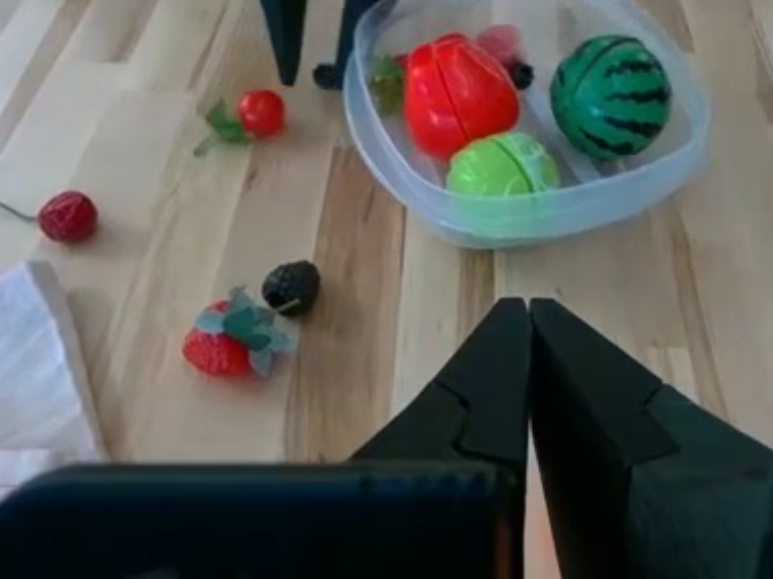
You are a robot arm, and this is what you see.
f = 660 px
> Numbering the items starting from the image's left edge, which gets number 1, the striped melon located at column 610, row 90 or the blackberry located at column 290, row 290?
the blackberry
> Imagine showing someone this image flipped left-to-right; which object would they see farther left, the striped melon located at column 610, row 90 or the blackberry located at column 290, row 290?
the striped melon
